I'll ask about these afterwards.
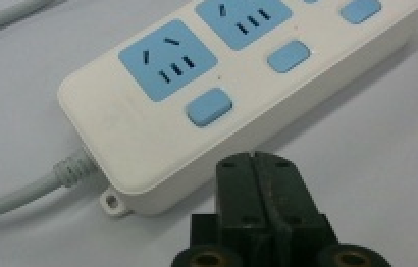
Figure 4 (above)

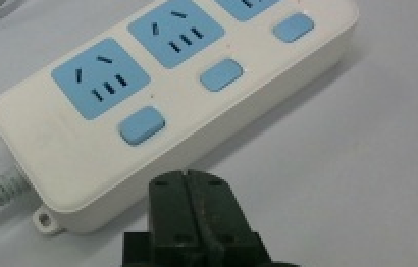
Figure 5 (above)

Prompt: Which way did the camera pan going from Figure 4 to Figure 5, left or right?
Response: right

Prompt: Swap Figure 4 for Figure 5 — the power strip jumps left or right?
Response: left

